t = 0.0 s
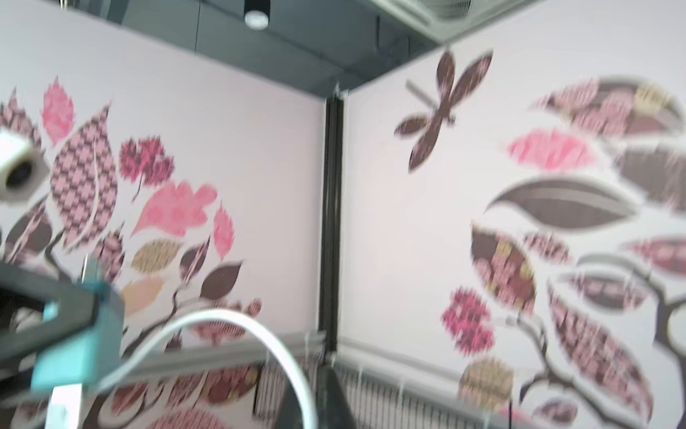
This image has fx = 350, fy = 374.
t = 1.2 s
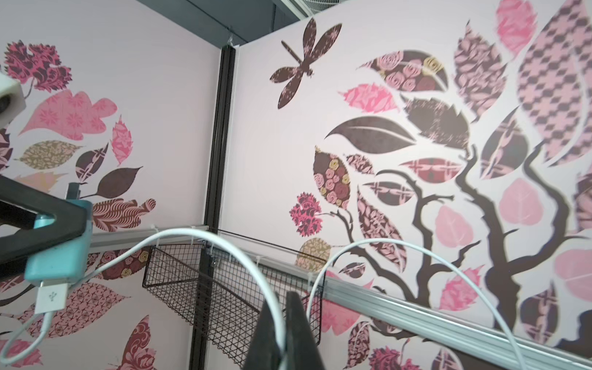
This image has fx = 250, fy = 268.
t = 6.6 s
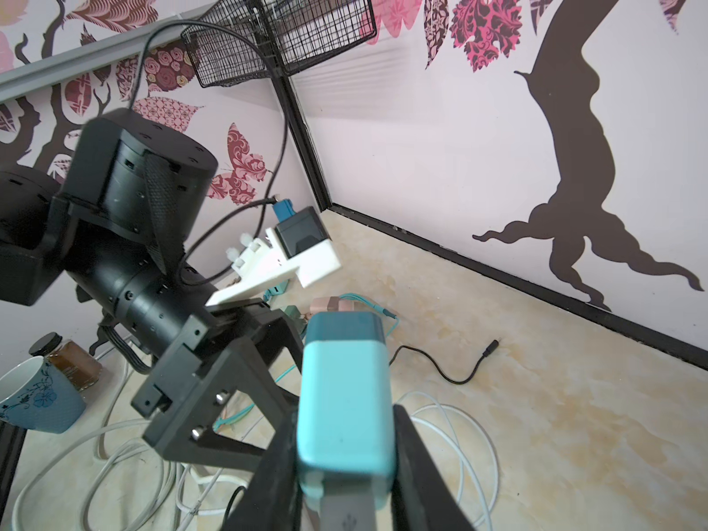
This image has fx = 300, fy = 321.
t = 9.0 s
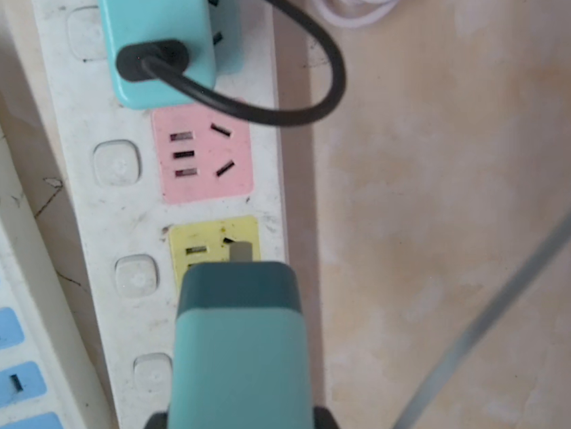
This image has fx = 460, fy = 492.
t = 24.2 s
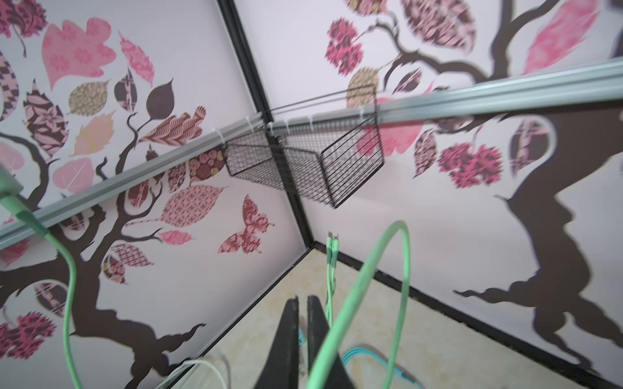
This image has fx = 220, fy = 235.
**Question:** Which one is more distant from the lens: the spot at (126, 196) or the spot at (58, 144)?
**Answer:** the spot at (126, 196)

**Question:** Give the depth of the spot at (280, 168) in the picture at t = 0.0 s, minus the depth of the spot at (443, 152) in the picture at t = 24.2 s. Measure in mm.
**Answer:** 343 mm

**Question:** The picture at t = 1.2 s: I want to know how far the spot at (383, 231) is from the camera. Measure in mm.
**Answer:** 445 mm

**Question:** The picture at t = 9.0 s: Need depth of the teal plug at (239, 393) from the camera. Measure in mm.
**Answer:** 84 mm

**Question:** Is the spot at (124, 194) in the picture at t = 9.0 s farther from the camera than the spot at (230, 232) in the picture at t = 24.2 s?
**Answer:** nope

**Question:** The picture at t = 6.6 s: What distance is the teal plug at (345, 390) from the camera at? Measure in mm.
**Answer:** 84 mm

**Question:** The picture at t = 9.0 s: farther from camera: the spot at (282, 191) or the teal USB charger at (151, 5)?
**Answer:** the spot at (282, 191)

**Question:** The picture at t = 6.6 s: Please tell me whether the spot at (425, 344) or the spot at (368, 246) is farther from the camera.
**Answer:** the spot at (368, 246)

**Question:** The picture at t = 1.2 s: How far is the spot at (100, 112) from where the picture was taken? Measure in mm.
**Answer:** 473 mm

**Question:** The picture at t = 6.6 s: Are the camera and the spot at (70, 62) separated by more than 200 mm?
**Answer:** yep

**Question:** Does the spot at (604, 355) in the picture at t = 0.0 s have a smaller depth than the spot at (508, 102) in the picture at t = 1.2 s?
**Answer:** nope

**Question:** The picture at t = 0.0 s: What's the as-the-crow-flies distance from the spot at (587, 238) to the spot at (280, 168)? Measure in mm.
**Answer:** 512 mm

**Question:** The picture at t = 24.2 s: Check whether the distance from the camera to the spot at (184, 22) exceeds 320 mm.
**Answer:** yep

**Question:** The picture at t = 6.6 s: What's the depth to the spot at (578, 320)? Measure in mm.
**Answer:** 376 mm

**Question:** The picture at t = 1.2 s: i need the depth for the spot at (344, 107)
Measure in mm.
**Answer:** 491 mm

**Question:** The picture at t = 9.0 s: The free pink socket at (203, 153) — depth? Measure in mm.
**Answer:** 162 mm

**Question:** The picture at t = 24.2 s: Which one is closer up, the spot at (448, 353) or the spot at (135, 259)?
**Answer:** the spot at (448, 353)

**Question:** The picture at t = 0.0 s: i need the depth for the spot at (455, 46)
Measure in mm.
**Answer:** 591 mm

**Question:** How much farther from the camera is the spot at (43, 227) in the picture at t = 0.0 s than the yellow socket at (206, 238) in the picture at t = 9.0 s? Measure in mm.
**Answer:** 284 mm

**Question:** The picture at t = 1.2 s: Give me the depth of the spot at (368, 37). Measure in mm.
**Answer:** 467 mm

